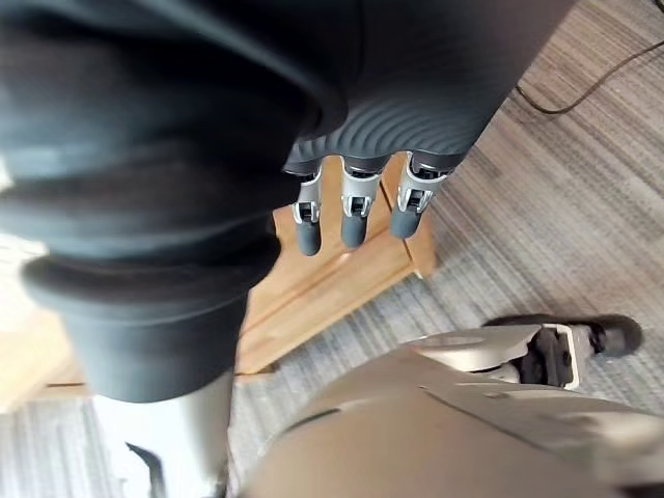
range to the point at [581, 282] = 20 in
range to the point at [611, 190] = 20 in
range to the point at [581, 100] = 21 in
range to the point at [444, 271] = 23 in
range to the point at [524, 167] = 22 in
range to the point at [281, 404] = 26 in
